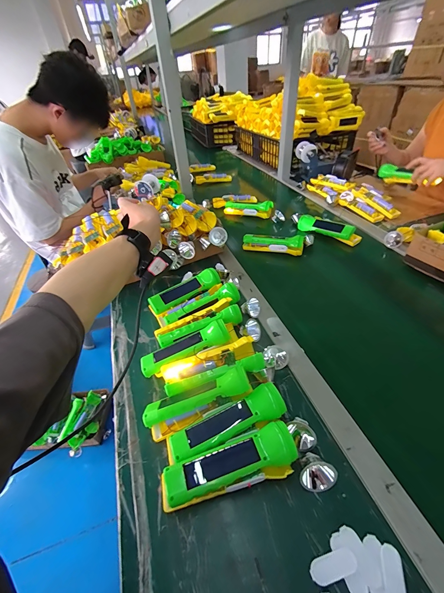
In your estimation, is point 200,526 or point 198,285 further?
point 198,285

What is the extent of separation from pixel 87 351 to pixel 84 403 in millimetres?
410

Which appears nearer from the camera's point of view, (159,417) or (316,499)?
(316,499)

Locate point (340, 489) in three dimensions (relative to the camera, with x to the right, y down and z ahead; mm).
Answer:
(147, 239, 327)

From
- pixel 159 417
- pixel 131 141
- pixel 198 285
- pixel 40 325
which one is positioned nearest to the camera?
pixel 40 325

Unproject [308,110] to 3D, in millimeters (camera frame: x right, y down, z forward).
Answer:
(386, -825, 1171)

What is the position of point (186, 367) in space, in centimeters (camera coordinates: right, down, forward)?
(-6.0, 12.0, 44.6)

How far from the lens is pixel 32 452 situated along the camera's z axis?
1022 millimetres

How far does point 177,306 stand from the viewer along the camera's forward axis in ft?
1.872

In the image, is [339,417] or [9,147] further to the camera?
[9,147]

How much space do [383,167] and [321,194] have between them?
0.680ft

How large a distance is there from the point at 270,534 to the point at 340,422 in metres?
0.169

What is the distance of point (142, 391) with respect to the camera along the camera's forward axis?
1.490 ft

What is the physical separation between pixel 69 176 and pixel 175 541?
1331 millimetres

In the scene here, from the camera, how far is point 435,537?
0.283 metres

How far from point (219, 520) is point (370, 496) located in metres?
0.184

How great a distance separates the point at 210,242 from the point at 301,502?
1.723 feet

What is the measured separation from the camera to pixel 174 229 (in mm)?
636

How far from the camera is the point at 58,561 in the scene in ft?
2.772

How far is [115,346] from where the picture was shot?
53.0 cm

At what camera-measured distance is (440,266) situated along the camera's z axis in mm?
582

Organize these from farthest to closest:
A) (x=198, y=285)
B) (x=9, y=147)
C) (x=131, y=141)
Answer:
(x=131, y=141)
(x=9, y=147)
(x=198, y=285)

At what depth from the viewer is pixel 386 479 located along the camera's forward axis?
329 mm
